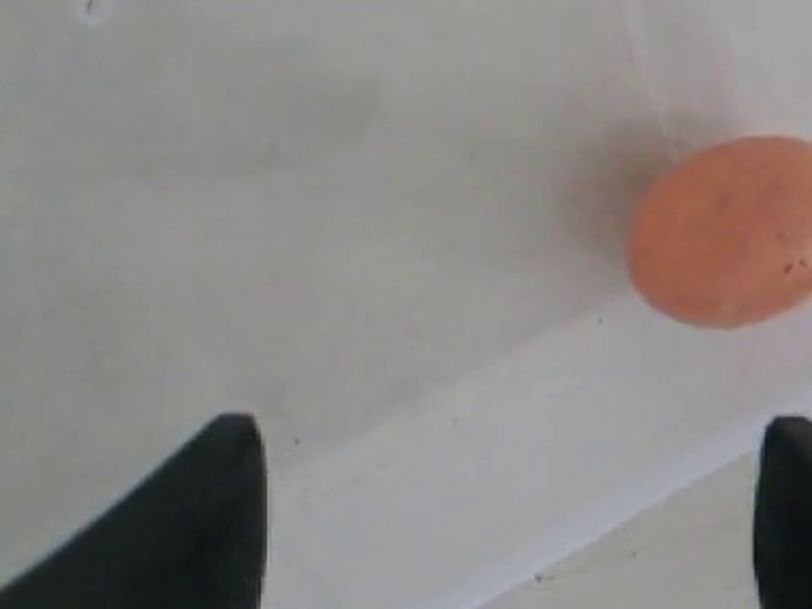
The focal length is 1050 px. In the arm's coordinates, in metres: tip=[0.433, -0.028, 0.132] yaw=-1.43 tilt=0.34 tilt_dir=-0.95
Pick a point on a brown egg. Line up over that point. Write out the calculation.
Brown egg: pixel (744, 229)
Where the gripper would land: (346, 226)
Gap right in the picture ≈ 0.082 m
Gap up in the picture ≈ 0.006 m
Picture right, in the arm's axes = (cos(yaw), sin(yaw)) = (cos(-1.43), sin(-1.43)) = (0.140, -0.990)
Picture up, in the arm's axes = (-sin(yaw), cos(yaw)) = (0.990, 0.140)
Move = gap right × picture right + gap up × picture up = 0.082 × (0.140, -0.990) + 0.006 × (0.990, 0.140) = (0.017, -0.080) m
Goal = tip + move = (0.433, -0.028) + (0.017, -0.080) = (0.450, -0.108) m
Distance to move = √(0.017² + (-0.080)²) = 0.082 m
Lined up before the move (within 0.02 m)? 0.082 ≥ 0.02, so no
